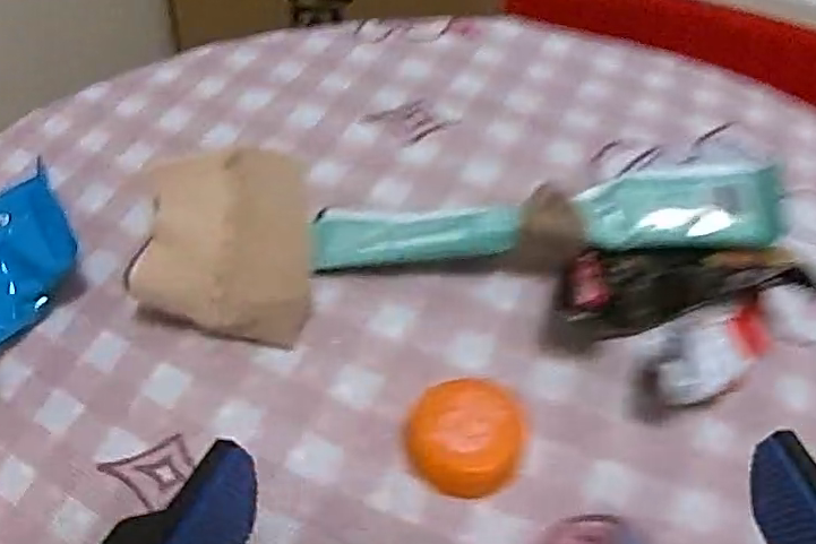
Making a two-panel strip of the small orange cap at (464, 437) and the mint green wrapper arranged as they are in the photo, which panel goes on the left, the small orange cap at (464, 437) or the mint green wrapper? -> the small orange cap
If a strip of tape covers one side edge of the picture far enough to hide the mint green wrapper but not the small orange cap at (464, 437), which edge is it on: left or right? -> right
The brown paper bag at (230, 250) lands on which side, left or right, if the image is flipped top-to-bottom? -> left
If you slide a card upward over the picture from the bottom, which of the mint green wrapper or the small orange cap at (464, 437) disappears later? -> the mint green wrapper
